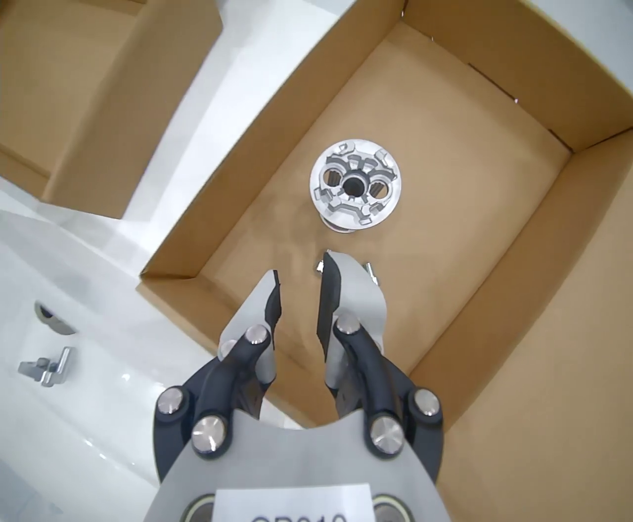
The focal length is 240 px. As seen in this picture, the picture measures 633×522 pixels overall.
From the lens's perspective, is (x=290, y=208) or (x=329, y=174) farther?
(x=290, y=208)

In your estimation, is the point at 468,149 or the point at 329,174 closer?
the point at 329,174

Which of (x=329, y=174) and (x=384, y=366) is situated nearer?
(x=384, y=366)

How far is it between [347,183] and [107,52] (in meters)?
0.30

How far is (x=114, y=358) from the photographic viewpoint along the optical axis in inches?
8.72

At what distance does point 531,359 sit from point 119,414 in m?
0.34

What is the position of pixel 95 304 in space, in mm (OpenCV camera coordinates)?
(-206, 39, 222)

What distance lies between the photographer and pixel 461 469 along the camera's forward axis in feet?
0.43

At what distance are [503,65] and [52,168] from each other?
0.43m

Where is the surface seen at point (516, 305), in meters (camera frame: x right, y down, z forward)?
(0.146, 0.029, 0.160)

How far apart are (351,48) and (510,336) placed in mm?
239

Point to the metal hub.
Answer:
[354,190]

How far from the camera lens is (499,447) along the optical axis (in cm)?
12.9

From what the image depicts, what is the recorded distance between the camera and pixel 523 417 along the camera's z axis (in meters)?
0.13

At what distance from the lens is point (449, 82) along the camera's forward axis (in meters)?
0.20

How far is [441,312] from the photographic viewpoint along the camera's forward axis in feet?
0.67

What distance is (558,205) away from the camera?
181 millimetres

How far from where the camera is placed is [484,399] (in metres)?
0.14
